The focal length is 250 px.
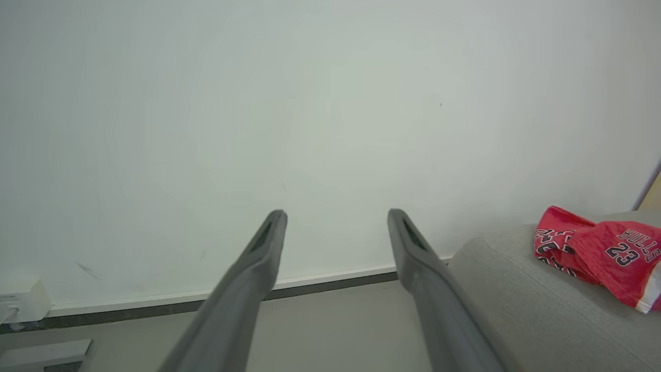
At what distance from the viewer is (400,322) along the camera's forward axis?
74.3cm

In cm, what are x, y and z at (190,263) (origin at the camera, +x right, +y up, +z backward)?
(-36.7, -17.3, -64.7)

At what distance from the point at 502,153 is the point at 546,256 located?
16.87 inches

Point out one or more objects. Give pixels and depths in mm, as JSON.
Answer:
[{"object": "seat", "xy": [516, 305], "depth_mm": 476}]

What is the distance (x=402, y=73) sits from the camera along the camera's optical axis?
600 millimetres

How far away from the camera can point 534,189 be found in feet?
3.02

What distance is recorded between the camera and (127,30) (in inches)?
16.70

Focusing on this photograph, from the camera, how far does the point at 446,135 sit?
711 mm

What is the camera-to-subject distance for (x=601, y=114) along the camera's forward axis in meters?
0.86

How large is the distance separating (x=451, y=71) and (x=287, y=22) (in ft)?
1.37

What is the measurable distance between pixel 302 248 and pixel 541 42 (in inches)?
35.11

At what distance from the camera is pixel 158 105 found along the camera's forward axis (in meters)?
0.49

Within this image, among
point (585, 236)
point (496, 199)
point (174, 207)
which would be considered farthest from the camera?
point (496, 199)

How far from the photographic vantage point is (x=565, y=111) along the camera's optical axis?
31.60 inches

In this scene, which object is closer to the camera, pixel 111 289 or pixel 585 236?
pixel 585 236

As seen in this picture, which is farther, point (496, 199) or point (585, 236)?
point (496, 199)

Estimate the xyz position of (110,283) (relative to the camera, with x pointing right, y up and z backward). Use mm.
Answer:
(-552, -216, -605)

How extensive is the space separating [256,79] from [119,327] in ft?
2.38
